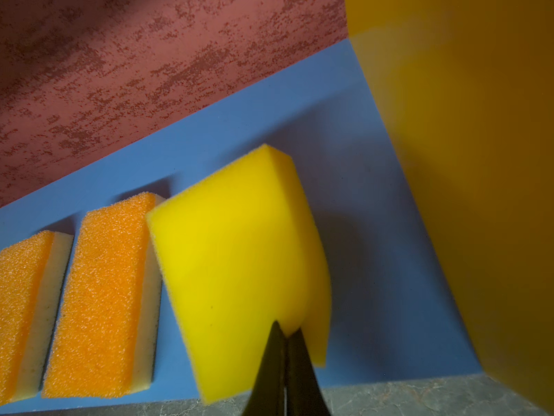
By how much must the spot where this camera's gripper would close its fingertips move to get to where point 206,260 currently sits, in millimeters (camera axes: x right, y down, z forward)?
(-30, -28, 3)

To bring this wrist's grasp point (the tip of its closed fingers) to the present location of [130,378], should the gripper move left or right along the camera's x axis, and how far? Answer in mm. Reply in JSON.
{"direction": "left", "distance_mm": 81}

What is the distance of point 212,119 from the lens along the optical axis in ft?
0.66

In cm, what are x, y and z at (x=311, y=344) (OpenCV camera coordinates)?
(1.3, 4.6, 8.6)

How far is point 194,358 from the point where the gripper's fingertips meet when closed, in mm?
37

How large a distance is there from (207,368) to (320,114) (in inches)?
5.80

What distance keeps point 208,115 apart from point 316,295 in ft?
0.58

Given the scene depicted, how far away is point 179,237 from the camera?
0.348 ft

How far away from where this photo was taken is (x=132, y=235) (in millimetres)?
162

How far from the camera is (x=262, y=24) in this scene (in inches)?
9.64

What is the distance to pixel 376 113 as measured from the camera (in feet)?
0.47

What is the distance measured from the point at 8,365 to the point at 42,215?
5.81 inches

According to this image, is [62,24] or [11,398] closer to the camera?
[11,398]

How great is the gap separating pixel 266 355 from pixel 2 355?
219 mm

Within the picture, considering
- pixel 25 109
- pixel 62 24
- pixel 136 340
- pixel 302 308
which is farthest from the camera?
pixel 25 109

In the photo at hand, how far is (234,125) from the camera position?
7.40 inches

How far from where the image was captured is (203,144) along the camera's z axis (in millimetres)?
196

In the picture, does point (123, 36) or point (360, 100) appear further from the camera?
point (123, 36)

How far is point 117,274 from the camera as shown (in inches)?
6.13

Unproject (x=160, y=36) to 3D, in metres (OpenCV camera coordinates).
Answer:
(-0.122, -0.169, 0.244)

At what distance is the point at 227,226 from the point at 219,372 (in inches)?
2.09

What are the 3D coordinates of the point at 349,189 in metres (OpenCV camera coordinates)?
(0.042, -0.010, 0.134)

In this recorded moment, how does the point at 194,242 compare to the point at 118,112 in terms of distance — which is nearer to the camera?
the point at 194,242

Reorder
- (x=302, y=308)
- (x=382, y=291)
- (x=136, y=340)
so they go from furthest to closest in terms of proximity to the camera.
(x=136, y=340) > (x=382, y=291) > (x=302, y=308)

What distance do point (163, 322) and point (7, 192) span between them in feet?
1.85

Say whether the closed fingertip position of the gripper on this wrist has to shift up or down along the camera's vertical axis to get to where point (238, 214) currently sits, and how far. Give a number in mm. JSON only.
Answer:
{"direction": "up", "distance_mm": 46}

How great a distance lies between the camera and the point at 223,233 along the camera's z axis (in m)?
0.10
